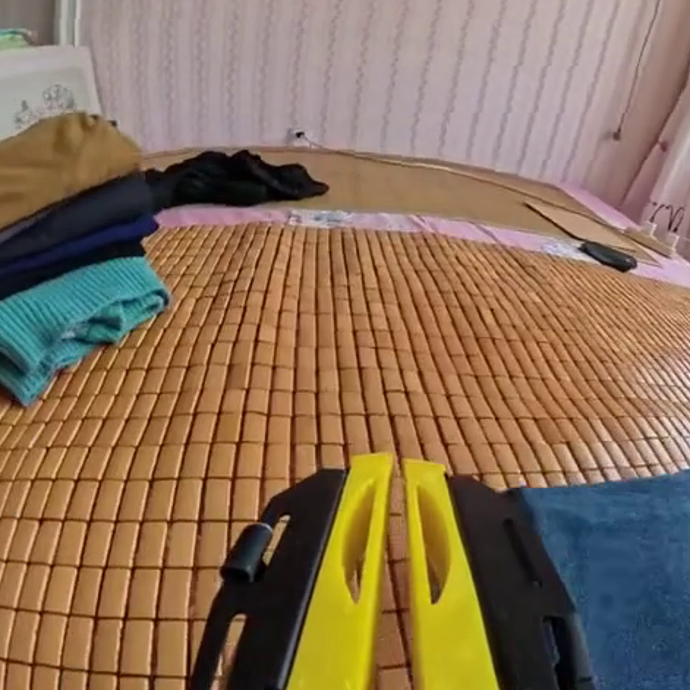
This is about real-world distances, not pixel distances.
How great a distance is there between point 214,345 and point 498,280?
543 millimetres

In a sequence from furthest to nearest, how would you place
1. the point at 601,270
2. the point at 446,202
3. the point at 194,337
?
1. the point at 446,202
2. the point at 601,270
3. the point at 194,337

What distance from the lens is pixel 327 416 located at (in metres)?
0.432

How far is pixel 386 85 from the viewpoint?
174.6 centimetres

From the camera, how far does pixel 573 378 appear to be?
0.538 m

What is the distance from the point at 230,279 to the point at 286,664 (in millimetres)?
674

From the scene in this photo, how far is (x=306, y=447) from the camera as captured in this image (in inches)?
15.41

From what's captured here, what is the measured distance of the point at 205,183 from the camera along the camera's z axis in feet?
3.454

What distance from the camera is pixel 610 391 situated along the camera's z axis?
1.703 ft

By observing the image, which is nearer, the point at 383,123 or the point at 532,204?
the point at 532,204

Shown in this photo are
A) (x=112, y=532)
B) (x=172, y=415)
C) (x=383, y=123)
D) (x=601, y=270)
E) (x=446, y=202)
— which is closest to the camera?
(x=112, y=532)

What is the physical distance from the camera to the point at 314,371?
1.644 ft

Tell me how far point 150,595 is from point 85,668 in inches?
3.03

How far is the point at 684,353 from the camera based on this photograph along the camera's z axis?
658 mm

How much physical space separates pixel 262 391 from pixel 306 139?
1.752 m

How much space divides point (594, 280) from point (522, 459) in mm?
686

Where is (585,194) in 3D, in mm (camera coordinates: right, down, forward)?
(1182, -846, 1877)

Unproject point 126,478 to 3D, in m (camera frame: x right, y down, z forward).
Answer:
(-0.210, 0.113, 0.350)

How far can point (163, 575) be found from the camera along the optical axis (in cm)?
27.2

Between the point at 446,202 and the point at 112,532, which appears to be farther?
the point at 446,202

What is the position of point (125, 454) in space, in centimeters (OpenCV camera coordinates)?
(-22.0, 9.6, 37.1)

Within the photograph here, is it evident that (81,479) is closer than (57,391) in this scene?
Yes

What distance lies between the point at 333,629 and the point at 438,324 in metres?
0.580
